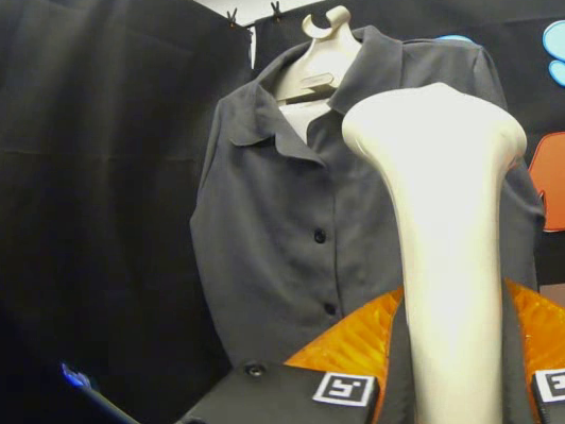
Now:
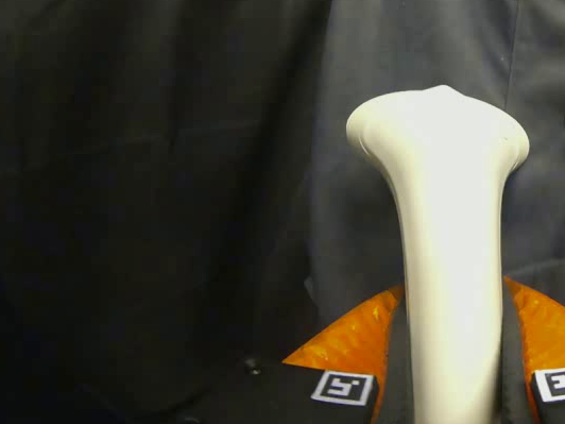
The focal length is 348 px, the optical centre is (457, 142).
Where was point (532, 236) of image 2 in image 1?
hidden
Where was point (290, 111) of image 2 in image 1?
hidden
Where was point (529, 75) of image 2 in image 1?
[300, 288]
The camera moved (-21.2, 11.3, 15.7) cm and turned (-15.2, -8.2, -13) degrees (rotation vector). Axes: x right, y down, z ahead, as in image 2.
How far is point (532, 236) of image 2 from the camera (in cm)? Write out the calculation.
Same point in image 1: hidden, so can't triangulate
Depth ≈ 24.6 cm
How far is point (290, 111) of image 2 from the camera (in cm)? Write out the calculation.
Same point in image 1: hidden, so can't triangulate
Depth ≈ 84.4 cm
